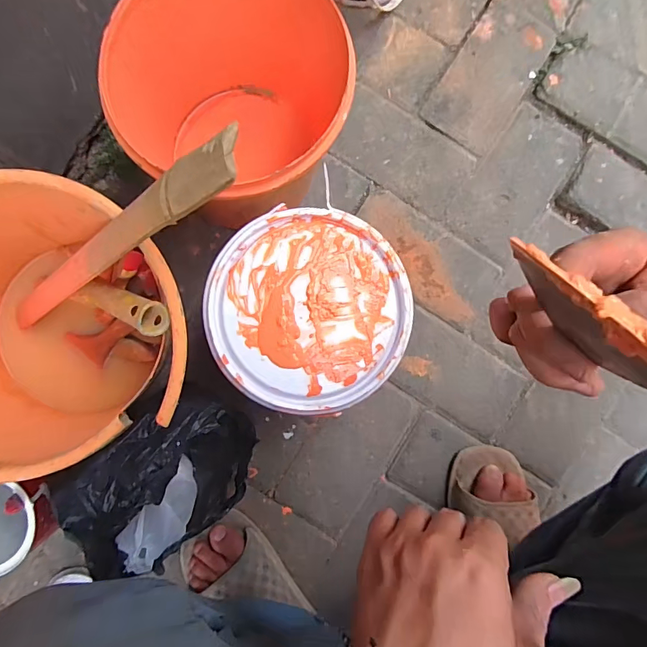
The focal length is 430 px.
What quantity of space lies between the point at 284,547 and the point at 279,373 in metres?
0.31

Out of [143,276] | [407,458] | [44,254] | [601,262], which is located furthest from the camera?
[407,458]

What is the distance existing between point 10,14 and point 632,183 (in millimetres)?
735

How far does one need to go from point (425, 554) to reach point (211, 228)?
0.46 m

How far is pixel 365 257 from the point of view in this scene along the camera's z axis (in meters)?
0.38

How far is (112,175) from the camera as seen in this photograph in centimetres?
54.1

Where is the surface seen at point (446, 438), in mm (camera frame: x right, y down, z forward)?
(155, 147, 585)

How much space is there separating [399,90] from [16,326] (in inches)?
21.94

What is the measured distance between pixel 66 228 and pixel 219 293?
19.6 cm

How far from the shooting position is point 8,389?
1.376 ft

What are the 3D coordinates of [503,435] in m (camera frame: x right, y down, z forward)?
(0.232, 0.146, 0.607)

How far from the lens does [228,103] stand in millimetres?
541

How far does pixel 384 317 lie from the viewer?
0.38 meters

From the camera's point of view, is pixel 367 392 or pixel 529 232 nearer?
pixel 367 392

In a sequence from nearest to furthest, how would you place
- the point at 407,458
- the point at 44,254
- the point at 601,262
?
the point at 601,262 < the point at 44,254 < the point at 407,458

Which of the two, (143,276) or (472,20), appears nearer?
(143,276)

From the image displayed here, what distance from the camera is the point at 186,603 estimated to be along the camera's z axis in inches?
11.02

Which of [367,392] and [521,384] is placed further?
[521,384]

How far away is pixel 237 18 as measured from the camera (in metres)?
0.45

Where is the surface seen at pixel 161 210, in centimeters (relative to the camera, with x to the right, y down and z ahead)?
(-10.0, -6.9, 25.3)

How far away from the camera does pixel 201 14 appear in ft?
1.39

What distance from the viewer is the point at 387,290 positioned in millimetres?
383

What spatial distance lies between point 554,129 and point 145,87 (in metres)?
0.53
